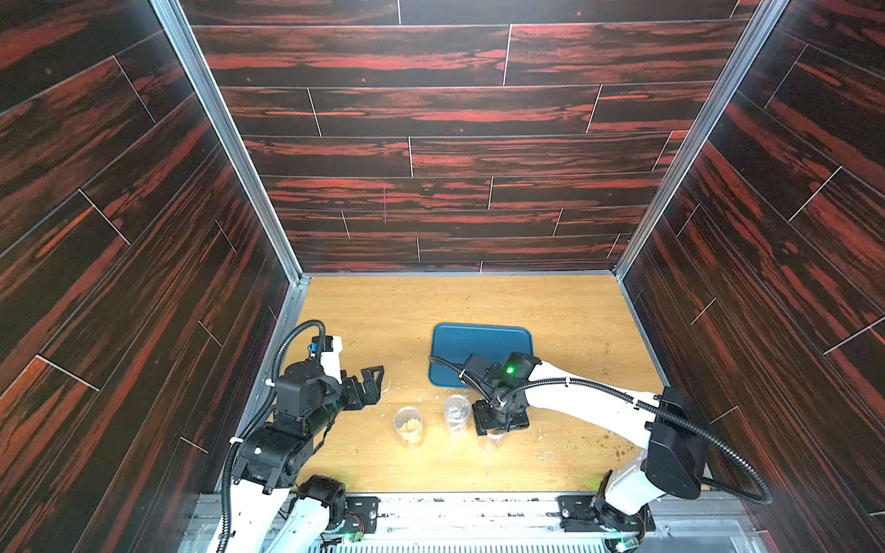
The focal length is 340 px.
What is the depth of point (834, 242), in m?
0.57
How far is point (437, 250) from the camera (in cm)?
115.9
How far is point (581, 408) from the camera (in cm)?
49.2
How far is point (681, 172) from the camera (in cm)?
92.7
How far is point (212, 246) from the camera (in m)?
0.81
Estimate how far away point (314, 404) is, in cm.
51.5
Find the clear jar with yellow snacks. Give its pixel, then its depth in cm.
(408, 420), 81.9 cm
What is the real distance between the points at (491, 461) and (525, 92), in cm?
88.2
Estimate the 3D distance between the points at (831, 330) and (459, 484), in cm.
76.3
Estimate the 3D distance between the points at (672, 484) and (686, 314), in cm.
63.1
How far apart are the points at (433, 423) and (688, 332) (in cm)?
72.6
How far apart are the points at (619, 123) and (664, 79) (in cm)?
11.6
